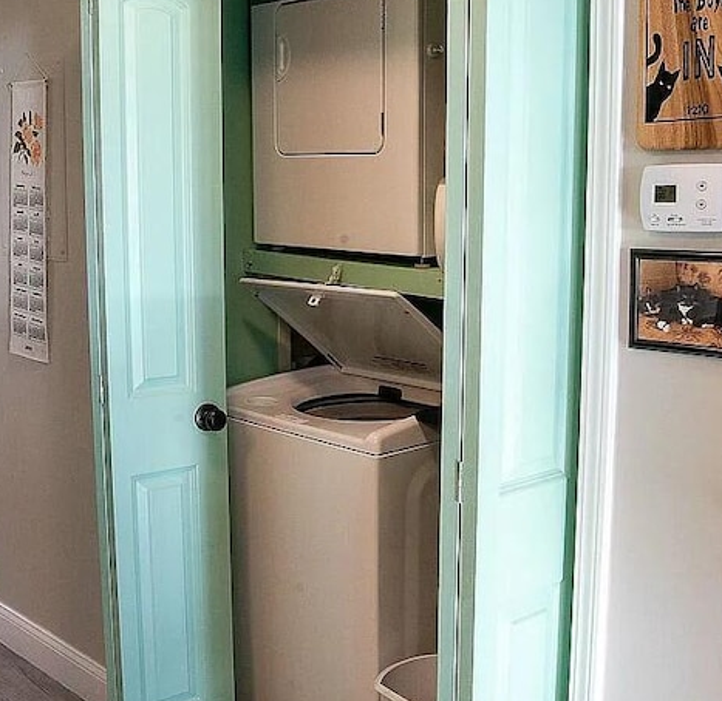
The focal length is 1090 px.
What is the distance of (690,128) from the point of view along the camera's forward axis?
1.62m

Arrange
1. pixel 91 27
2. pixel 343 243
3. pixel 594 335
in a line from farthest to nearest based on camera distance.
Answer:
1. pixel 343 243
2. pixel 91 27
3. pixel 594 335

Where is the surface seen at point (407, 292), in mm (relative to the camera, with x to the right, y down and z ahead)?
(109, -137, 2558)

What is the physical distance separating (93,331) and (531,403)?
1.11 meters

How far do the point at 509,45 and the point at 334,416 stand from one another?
1.42 meters

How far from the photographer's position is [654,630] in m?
1.76

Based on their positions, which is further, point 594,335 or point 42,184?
point 42,184

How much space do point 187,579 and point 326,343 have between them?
0.79 meters

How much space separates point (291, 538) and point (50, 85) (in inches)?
55.2

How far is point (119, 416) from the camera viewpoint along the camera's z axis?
2454mm

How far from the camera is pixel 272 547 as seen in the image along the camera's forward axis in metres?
2.77

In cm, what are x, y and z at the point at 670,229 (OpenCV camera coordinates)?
(47, -18, 165)

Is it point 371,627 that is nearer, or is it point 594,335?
point 594,335

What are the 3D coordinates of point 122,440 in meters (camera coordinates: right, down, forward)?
(-0.54, 0.21, 2.47)

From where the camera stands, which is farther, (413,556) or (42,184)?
(42,184)

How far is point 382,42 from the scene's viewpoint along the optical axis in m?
2.56

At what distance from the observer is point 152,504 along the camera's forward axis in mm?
2555

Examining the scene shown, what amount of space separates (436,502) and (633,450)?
962 mm

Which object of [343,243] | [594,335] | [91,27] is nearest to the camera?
[594,335]

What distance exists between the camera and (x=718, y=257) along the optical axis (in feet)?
5.28

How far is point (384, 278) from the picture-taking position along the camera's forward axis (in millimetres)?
2614

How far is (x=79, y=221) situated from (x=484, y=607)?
1.71 meters

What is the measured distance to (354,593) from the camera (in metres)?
2.57
